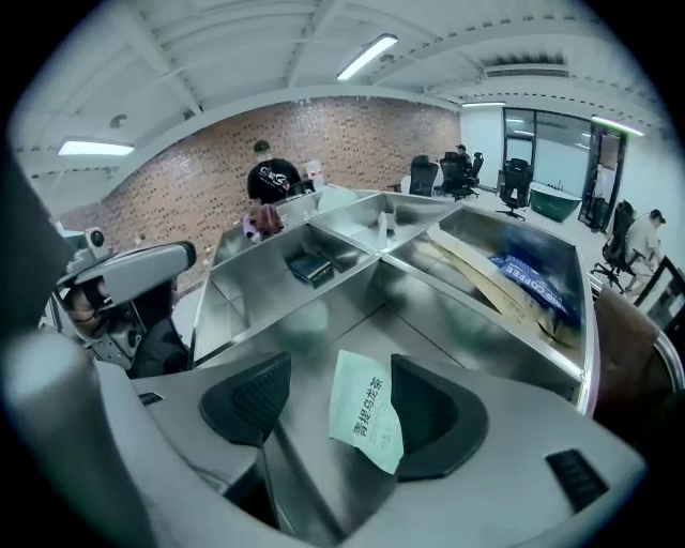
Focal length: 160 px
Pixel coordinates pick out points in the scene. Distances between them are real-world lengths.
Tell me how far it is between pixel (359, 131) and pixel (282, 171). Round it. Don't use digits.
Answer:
Two hundred forty-seven centimetres.
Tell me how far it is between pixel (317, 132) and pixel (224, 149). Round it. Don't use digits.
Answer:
One hundred eighty centimetres.
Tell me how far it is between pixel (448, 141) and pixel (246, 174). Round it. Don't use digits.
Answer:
Six hundred fifteen centimetres.
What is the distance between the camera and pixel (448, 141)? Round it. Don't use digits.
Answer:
Three hundred eighty-nine centimetres.
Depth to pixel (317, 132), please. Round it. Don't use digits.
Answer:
Two hundred fifty-six centimetres.
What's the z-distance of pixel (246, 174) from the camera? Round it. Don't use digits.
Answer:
Two hundred forty-seven centimetres.
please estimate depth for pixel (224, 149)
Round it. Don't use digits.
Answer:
Two hundred five centimetres.
